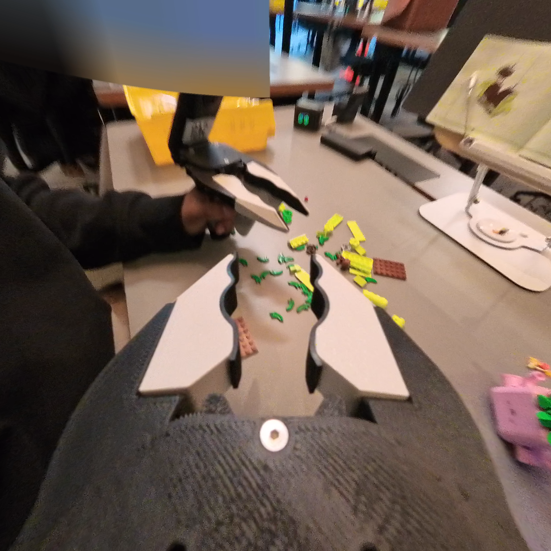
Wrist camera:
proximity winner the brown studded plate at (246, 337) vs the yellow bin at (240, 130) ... brown studded plate
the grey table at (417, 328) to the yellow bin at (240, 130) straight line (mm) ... 526
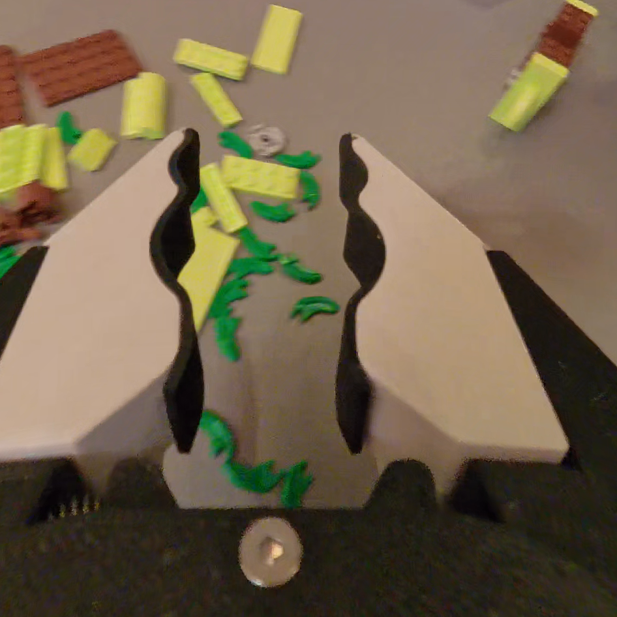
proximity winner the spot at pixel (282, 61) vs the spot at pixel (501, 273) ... spot at pixel (501, 273)
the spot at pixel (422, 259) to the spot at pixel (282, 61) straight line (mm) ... 193
